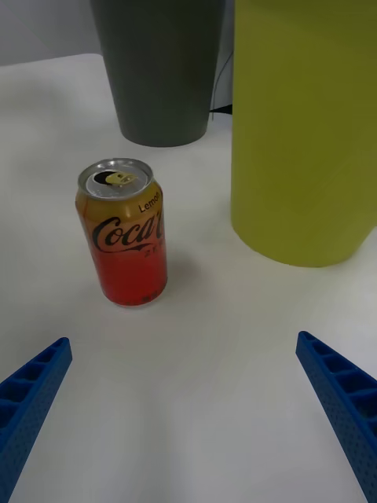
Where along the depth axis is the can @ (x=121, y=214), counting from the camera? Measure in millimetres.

about 210 mm

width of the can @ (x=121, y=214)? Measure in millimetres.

about 60 mm

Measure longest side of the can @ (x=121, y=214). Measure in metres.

about 0.127 m

